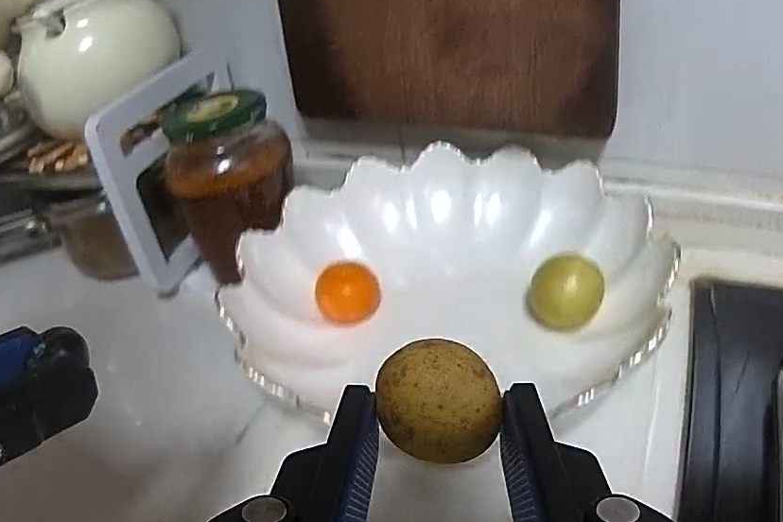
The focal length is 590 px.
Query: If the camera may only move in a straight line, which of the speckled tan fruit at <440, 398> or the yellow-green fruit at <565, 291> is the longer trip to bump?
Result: The yellow-green fruit
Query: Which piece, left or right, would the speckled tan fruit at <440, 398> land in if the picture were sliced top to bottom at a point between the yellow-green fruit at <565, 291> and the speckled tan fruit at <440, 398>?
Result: Left
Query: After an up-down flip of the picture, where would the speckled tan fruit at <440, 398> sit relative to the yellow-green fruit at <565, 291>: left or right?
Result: Left
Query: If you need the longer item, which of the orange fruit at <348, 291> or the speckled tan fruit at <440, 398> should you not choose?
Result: The speckled tan fruit
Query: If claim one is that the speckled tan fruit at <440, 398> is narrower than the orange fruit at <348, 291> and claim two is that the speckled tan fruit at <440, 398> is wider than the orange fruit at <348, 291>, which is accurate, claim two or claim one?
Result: Claim one
